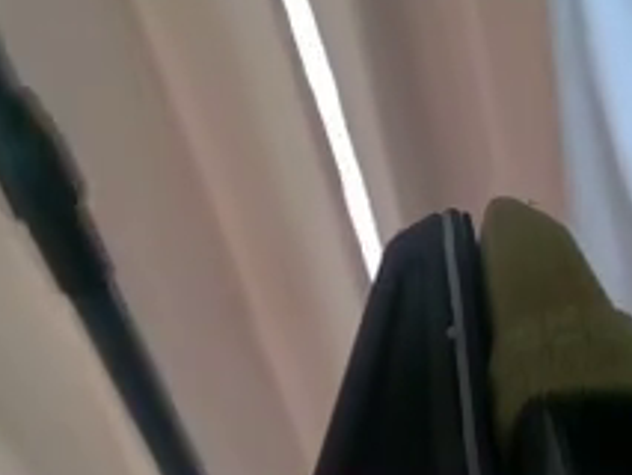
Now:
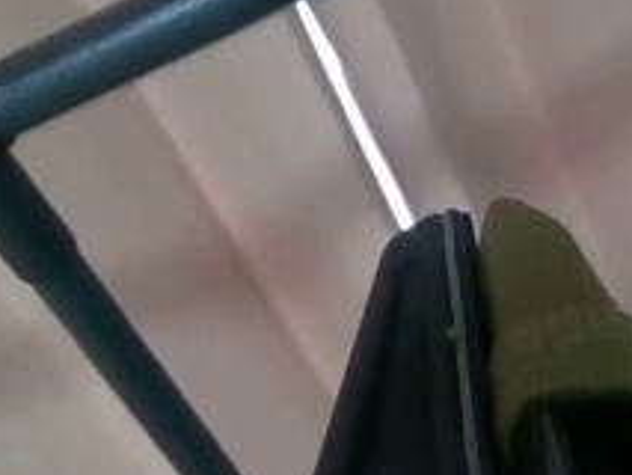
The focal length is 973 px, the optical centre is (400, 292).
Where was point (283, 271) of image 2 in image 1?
out of view
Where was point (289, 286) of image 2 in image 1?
out of view
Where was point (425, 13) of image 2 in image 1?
out of view
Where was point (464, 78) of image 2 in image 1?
out of view
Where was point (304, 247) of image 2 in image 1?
out of view
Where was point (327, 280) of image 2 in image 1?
out of view
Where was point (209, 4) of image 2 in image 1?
out of view
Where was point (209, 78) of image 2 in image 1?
out of view
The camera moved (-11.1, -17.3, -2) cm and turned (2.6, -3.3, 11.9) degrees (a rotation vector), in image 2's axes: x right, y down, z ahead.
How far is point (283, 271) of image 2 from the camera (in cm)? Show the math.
Same point in image 1: out of view, so can't triangulate
Depth by eye ~ 74.0 cm
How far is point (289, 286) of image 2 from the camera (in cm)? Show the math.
Same point in image 1: out of view, so can't triangulate
Depth by eye ~ 74.8 cm
